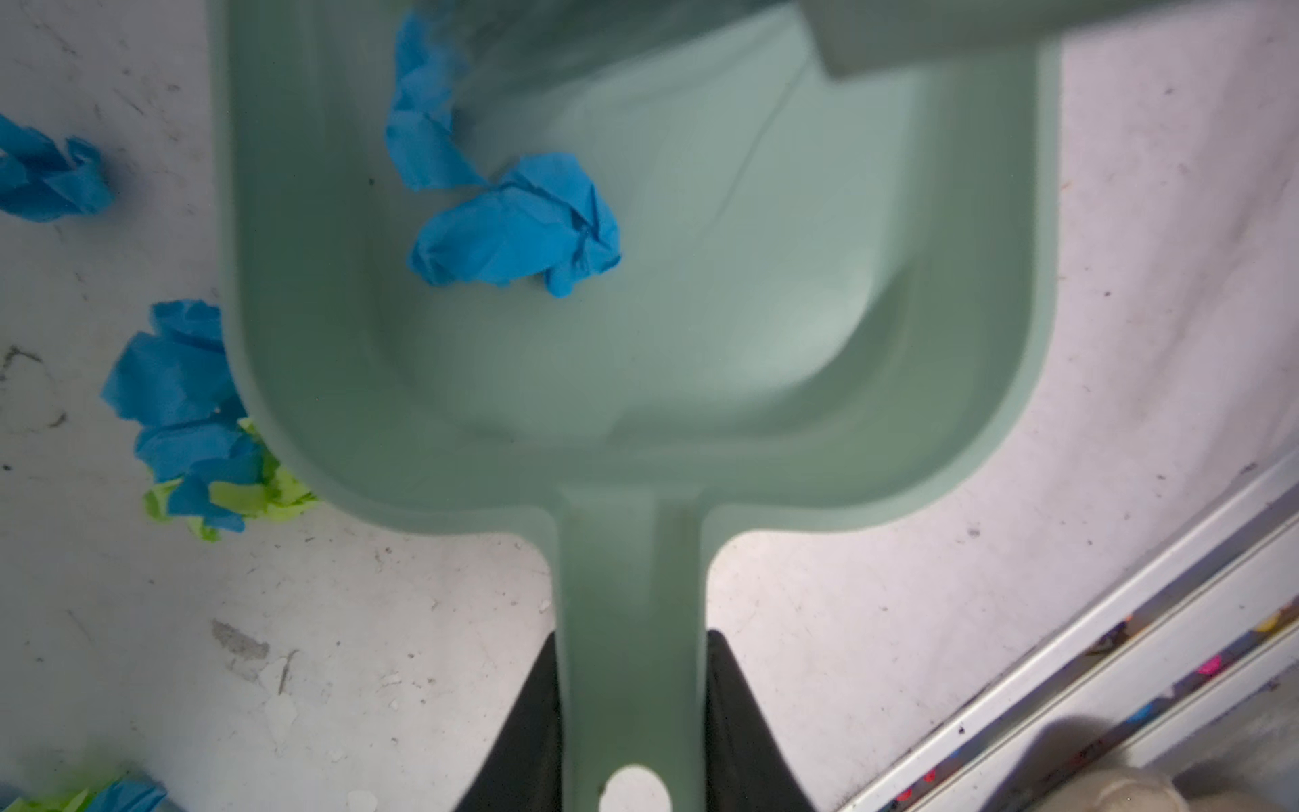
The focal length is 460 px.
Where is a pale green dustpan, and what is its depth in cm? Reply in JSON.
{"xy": [791, 370], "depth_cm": 10.6}
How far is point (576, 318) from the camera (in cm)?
10.7
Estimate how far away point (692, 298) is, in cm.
10.4
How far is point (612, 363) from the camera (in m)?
0.107
